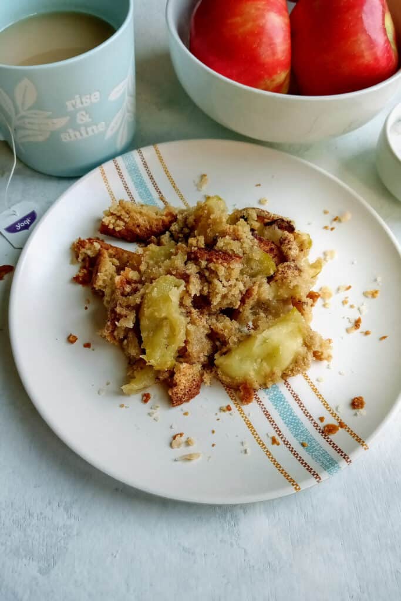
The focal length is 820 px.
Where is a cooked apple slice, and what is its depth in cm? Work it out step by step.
Position in the image: (162, 322)
Edge pixels: (159, 369), (165, 275)
Apparent size = sqrt((165 - 159)^2 + (369 - 275)^2) = 94 px
True size: about 4.5 cm
Depth = focal length * true size / apparent size = 820 * 4.5 / 94 = 39.3 cm
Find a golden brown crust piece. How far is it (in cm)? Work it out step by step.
Position in the image: (135, 221)
Edge pixels: (100, 223), (176, 219)
Apparent size = sqrt((176 - 100)^2 + (223 - 219)^2) = 76 px
True size: about 4.0 cm
Depth = focal length * true size / apparent size = 820 * 4.0 / 76 = 43.2 cm
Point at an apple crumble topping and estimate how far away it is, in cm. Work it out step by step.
Position in the image: (204, 296)
Edge pixels: (76, 257), (330, 341)
Apparent size = sqrt((330 - 76)^2 + (341 - 257)^2) = 268 px
True size: about 13.3 cm
Depth = focal length * true size / apparent size = 820 * 13.3 / 268 = 40.7 cm
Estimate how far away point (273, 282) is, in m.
0.412
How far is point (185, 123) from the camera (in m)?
0.504
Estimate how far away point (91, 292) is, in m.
0.424
